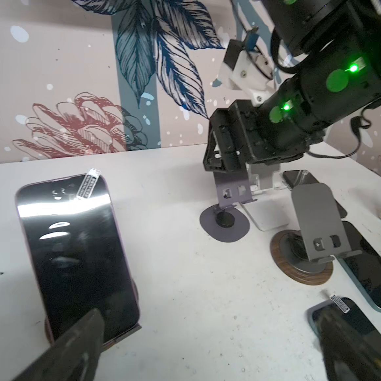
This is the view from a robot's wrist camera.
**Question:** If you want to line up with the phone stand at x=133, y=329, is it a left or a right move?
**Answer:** left

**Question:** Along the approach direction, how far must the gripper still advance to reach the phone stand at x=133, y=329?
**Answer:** 71 mm

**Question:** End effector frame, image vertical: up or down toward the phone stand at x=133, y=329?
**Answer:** down

